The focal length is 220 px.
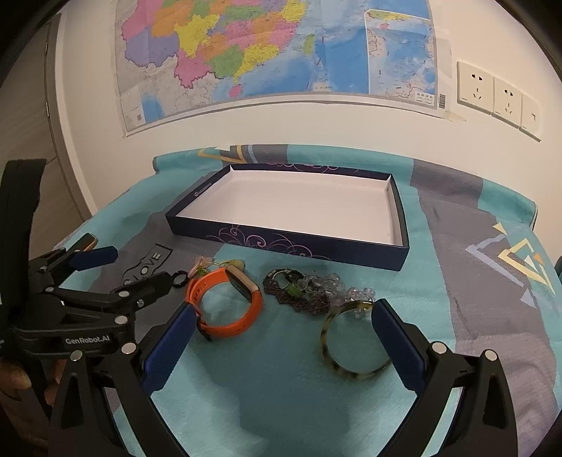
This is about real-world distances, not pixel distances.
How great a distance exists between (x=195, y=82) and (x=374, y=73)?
400 mm

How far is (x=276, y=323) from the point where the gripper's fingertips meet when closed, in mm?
48

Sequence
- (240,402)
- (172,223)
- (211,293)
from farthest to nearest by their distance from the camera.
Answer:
(172,223) → (211,293) → (240,402)

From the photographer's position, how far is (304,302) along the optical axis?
0.18 metres

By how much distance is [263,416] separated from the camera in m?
0.11

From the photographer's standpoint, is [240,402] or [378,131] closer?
[240,402]

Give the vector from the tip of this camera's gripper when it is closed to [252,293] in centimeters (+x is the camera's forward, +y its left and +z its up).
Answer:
(3.9, 2.6, -0.3)

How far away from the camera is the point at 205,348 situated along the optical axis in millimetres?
151

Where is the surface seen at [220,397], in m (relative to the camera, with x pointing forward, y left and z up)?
(0.120, 0.045, -0.110)

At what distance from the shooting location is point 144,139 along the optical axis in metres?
0.54

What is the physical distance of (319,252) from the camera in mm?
211

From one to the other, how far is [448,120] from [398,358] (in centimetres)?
42.5

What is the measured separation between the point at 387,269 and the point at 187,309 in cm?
18.3

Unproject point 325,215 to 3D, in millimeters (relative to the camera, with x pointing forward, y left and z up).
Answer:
(278, -56, 37)

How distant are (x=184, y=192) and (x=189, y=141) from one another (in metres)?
0.22

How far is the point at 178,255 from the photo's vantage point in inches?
9.55

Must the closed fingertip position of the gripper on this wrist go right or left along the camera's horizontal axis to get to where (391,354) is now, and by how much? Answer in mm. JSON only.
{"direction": "right", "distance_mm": 49}

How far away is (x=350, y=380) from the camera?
12.4cm

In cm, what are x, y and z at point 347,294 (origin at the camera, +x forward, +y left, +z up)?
(17.2, -5.5, -4.3)

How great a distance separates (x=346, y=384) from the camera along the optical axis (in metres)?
0.12

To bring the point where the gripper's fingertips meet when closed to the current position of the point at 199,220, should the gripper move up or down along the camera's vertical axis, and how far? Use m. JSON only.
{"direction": "up", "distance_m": 0.063}

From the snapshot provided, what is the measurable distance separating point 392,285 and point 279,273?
0.361 ft

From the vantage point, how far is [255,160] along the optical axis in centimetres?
44.8

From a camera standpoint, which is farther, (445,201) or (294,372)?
(445,201)

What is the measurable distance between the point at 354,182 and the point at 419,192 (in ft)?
0.38

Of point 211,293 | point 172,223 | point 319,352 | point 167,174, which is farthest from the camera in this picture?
point 167,174

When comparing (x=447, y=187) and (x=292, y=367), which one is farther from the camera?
(x=447, y=187)
